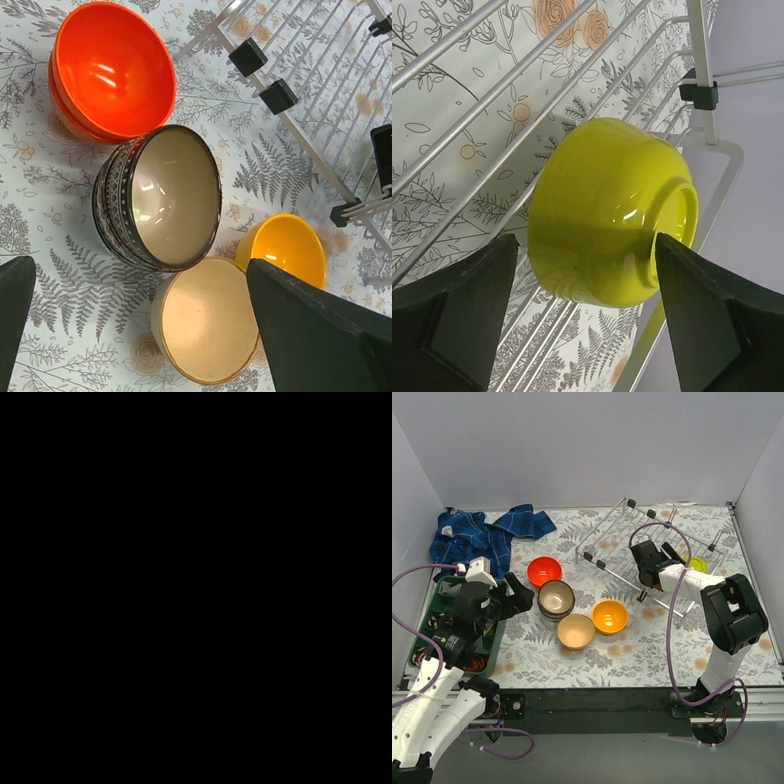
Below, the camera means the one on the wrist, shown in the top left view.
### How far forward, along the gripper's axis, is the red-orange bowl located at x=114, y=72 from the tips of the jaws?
It's 0.229 meters.

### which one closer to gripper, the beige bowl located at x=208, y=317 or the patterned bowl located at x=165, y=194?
The patterned bowl is nearer.

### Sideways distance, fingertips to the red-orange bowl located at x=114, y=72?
I'd say 0.027 meters left.

